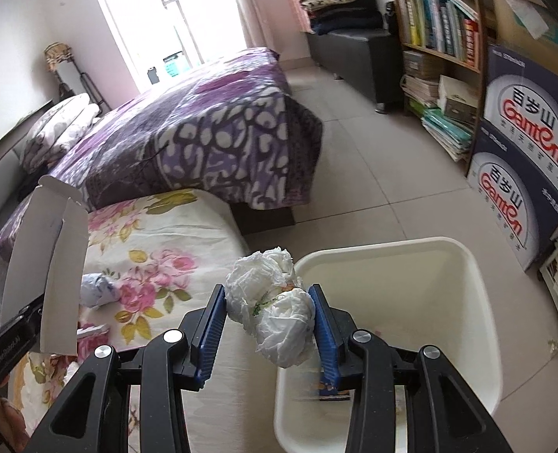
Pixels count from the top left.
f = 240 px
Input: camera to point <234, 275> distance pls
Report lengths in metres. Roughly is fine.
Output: 0.11 metres
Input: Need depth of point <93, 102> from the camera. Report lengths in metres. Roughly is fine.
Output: 1.80 metres
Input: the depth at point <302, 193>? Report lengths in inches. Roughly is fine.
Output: 20 inches
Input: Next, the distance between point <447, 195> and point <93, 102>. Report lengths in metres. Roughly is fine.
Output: 3.11 metres
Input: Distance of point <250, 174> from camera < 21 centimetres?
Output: no
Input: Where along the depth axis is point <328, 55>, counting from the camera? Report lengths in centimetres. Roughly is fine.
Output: 134 centimetres
